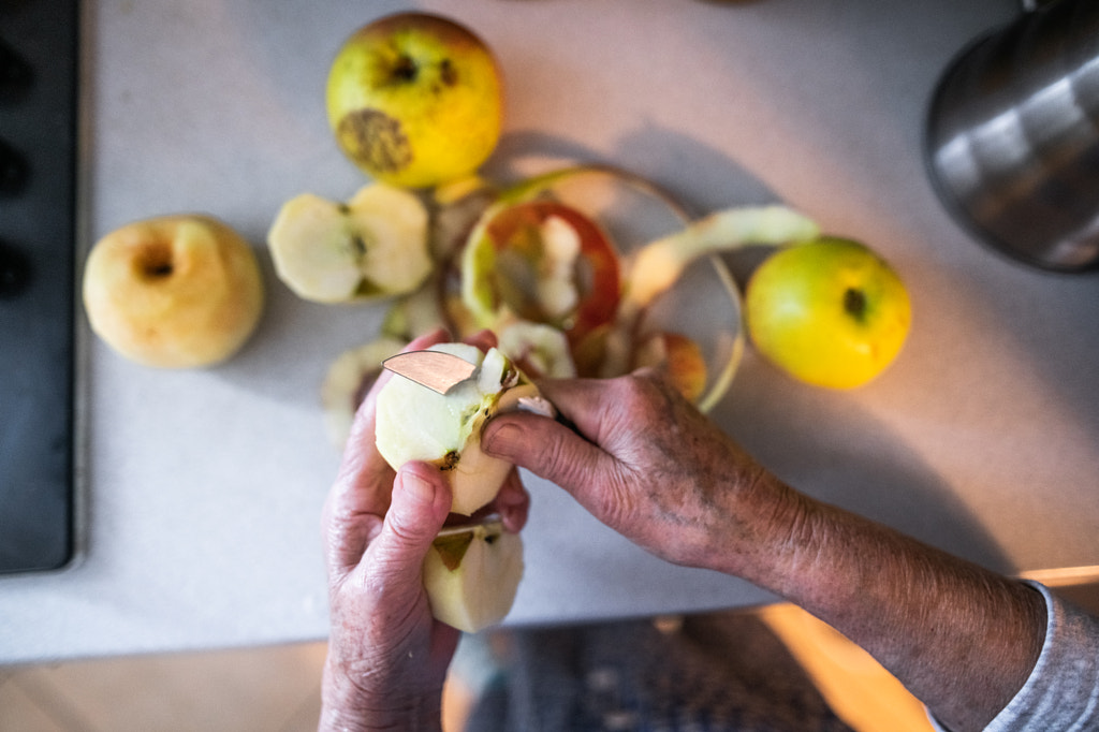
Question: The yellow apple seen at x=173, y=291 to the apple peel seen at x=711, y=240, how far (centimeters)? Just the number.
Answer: 24.3

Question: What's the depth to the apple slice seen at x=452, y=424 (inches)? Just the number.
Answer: 9.1

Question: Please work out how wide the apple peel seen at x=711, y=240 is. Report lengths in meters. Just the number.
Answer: 0.017

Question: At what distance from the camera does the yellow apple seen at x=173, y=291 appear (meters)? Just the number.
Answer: 0.306

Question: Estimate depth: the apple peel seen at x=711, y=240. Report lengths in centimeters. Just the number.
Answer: 36.3

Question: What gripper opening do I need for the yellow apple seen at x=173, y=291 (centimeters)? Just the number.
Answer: 7.7

